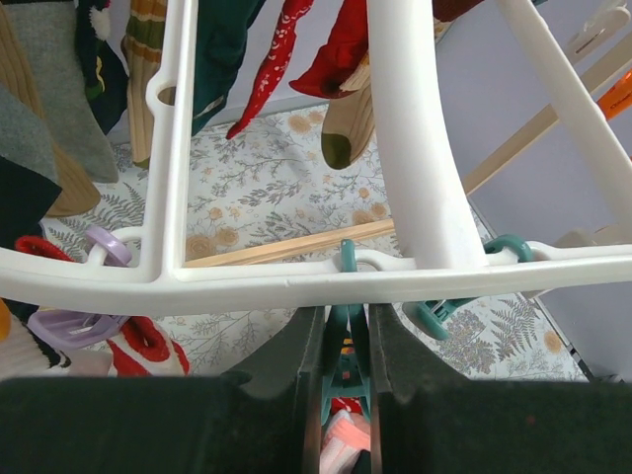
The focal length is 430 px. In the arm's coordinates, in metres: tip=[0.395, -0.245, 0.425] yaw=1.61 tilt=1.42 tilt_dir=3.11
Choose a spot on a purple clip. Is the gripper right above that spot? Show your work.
Purple clip: pixel (69, 330)
Spot straight below the gripper: (349, 294)
Gap right in the image ≈ -0.083 m
Gap up in the image ≈ -0.020 m
Image right, in the arm's axes = (cos(yaw), sin(yaw)) = (cos(1.61), sin(1.61)) = (-0.039, 0.999)
Image up, in the arm's axes = (-sin(yaw), cos(yaw)) = (-0.999, -0.039)
Move = gap right · image right + gap up · image up = -0.083 · (-0.039, 0.999) + (-0.020) · (-0.999, -0.039) = (0.023, -0.082) m
Goal = tip + move = (0.395, -0.245) + (0.023, -0.082) = (0.418, -0.327) m
Length of the move = √(0.023² + (-0.082)²) = 0.085 m
Lined up (within 0.02 m)? 0.085 ≥ 0.02, so no
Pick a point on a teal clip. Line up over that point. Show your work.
Teal clip: pixel (428, 313)
Spot straight below the gripper: (349, 294)
Gap right in the image ≈ 0.014 m
Gap up in the image ≈ -0.014 m
Image right, in the arm's axes = (cos(yaw), sin(yaw)) = (cos(1.61), sin(1.61)) = (-0.039, 0.999)
Image up, in the arm's axes = (-sin(yaw), cos(yaw)) = (-0.999, -0.039)
Move = gap right · image right + gap up · image up = 0.014 · (-0.039, 0.999) + (-0.014) · (-0.999, -0.039) = (0.013, 0.015) m
Goal = tip + move = (0.395, -0.245) + (0.013, 0.015) = (0.408, -0.230) m
Length of the move = √(0.013² + 0.015²) = 0.01985 m
Lined up before moving (within 0.02 m)? 0.01985 < 0.02, so yes
